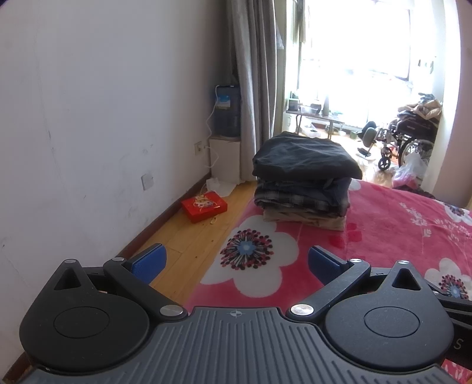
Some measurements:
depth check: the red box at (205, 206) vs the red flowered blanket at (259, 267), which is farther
The red box is further.
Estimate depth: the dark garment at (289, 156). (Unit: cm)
The camera is 53.9 cm from the dark garment at (289, 156).
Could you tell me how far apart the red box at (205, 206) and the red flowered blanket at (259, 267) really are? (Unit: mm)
Just about 946 mm.
